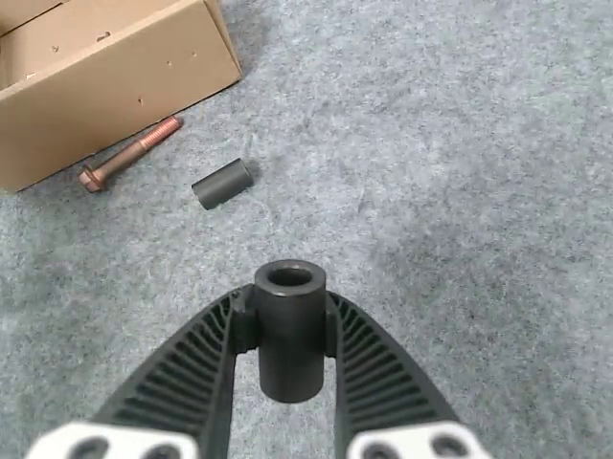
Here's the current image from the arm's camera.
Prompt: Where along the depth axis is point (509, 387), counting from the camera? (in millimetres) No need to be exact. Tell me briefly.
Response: From the lens, point (509, 387) is about 198 millimeters away.

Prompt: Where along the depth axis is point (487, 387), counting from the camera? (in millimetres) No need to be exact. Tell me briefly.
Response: From the lens, point (487, 387) is about 200 millimeters away.

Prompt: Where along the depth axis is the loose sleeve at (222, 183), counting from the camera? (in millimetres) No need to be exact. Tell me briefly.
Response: From the lens, the loose sleeve at (222, 183) is about 257 millimeters away.

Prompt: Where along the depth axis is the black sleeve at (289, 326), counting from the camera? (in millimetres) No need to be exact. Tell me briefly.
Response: From the lens, the black sleeve at (289, 326) is about 119 millimeters away.

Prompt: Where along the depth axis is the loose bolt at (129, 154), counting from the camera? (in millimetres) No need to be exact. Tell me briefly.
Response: From the lens, the loose bolt at (129, 154) is about 288 millimeters away.

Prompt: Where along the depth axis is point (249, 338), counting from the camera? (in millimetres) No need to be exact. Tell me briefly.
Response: From the lens, point (249, 338) is about 121 millimeters away.

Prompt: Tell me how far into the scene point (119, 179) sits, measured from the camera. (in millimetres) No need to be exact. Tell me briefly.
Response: From where the picture was taken, point (119, 179) is about 293 millimeters away.

